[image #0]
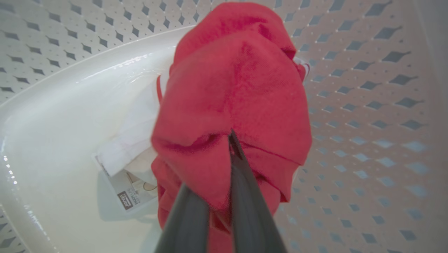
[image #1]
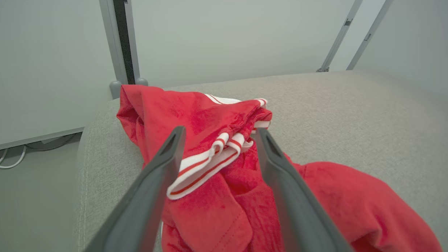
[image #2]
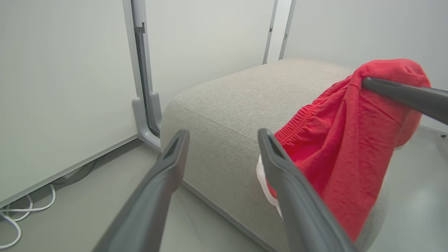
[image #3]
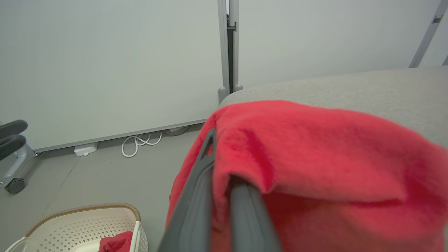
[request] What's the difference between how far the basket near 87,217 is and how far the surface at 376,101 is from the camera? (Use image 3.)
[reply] 82 millimetres
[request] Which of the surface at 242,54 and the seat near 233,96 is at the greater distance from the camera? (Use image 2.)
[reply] The surface at 242,54
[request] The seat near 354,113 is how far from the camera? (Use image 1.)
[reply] 373 millimetres
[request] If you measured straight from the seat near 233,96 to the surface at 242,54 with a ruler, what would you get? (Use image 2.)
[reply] 819 millimetres
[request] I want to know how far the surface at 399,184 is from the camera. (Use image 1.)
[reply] 248 millimetres
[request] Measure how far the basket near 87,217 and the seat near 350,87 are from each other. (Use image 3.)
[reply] 775 millimetres
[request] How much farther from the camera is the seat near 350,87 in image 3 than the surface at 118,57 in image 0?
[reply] 293 millimetres
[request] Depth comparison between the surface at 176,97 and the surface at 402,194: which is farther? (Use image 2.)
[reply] The surface at 402,194
